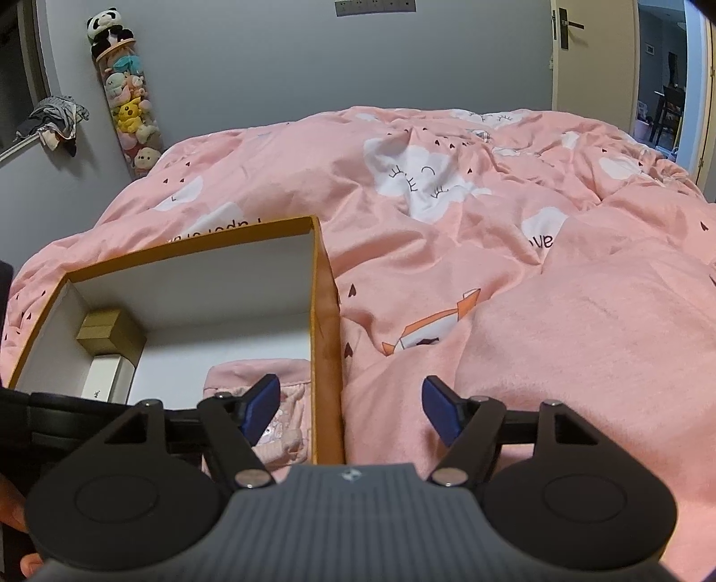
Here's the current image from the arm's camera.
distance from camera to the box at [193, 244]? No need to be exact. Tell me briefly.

Somewhere near 1 foot.

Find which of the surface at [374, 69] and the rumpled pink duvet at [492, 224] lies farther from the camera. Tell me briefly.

It's the surface at [374, 69].

